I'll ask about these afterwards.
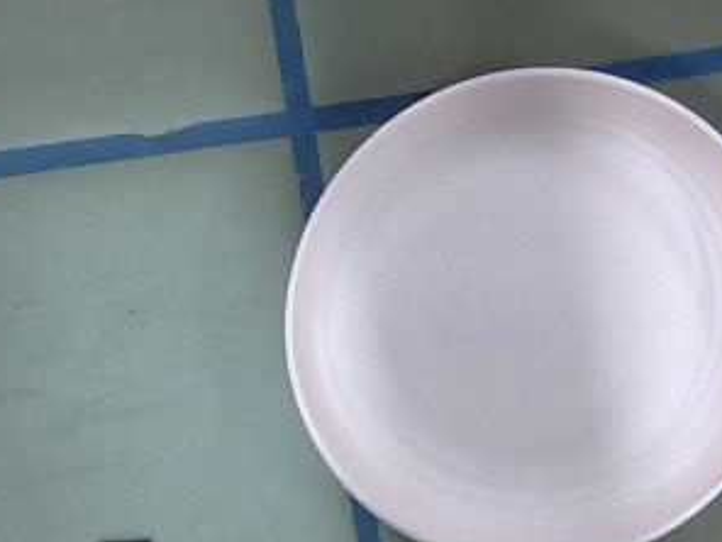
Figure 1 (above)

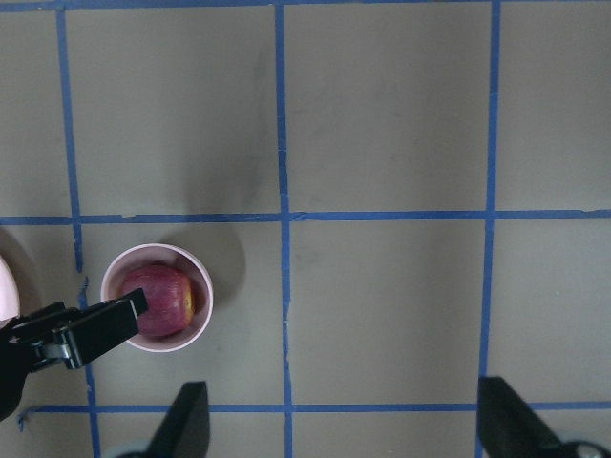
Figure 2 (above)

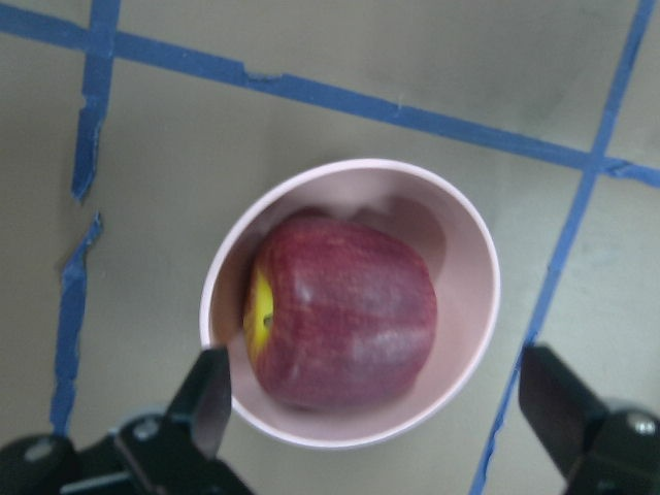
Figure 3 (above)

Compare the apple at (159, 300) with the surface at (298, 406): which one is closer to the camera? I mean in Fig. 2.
the apple at (159, 300)
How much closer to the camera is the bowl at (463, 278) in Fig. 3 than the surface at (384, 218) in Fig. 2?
11.4 inches
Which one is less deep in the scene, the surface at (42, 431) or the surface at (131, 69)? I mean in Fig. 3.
the surface at (131, 69)
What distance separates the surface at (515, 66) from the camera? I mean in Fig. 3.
9.1 inches
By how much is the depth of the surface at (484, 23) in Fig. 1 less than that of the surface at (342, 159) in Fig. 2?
2.7 inches
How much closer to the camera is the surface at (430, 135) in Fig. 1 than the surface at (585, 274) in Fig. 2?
3.6 inches
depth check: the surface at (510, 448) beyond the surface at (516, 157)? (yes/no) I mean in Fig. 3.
yes
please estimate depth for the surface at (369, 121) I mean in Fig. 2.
19.4 inches
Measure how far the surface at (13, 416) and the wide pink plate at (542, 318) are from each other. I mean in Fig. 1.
8.5 inches
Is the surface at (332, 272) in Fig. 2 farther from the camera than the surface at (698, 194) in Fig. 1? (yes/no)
yes
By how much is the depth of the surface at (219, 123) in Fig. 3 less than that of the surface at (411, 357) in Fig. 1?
9.8 inches
